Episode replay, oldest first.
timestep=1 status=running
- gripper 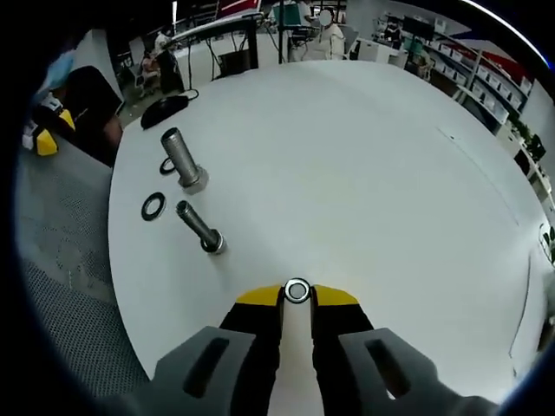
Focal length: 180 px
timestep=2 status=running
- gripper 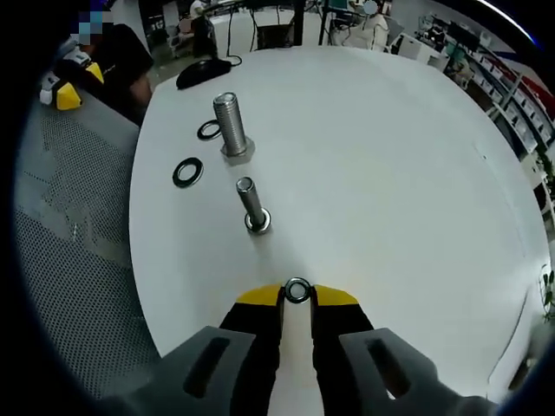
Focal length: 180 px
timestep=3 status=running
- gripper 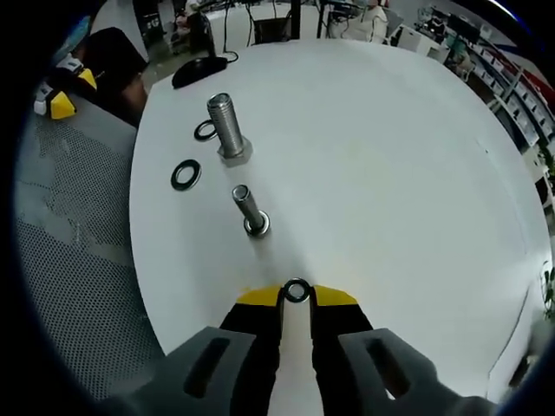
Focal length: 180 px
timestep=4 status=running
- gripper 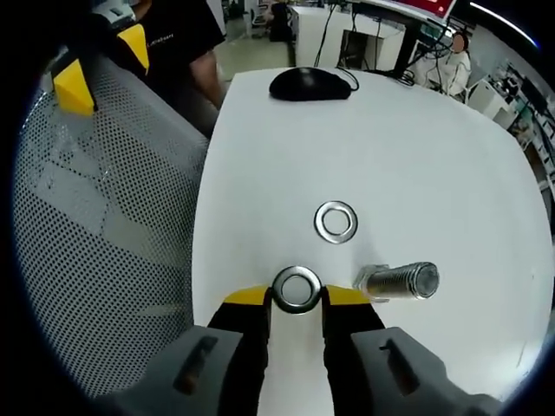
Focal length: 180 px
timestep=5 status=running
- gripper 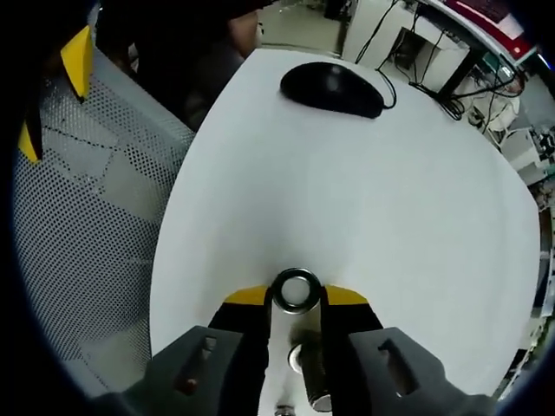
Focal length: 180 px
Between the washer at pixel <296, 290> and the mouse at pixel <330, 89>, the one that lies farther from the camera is the mouse.
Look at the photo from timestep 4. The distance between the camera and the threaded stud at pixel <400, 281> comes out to seven centimetres.
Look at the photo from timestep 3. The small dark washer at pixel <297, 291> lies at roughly twelve centimetres from the camera.
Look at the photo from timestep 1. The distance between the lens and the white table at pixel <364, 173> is eighteen centimetres.
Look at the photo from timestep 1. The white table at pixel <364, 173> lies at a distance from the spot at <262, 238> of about thirteen centimetres.
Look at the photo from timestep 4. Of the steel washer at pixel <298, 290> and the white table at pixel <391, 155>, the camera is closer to the steel washer.
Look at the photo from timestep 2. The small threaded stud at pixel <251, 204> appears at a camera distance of ten centimetres.
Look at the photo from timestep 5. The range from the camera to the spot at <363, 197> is fifteen centimetres.
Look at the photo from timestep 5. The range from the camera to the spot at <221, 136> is sixteen centimetres.
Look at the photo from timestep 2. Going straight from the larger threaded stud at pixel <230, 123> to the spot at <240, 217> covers eight centimetres.
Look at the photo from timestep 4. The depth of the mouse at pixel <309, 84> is twenty centimetres.
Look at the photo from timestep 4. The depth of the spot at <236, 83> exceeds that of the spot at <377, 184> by nine centimetres.
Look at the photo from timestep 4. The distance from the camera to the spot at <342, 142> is eighteen centimetres.
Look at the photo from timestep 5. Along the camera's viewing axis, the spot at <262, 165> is fifteen centimetres out.
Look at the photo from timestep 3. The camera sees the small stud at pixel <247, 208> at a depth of ten centimetres.
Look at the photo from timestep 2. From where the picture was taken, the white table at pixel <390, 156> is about eighteen centimetres away.
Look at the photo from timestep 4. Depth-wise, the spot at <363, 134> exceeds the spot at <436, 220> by five centimetres.
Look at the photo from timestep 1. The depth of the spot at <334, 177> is eighteen centimetres.
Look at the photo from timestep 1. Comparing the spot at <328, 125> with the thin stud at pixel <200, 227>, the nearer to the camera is the thin stud at pixel <200, 227>.
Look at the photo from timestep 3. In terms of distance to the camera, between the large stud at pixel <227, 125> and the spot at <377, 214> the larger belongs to the spot at <377, 214>.
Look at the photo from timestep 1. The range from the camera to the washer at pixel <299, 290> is twelve centimetres.
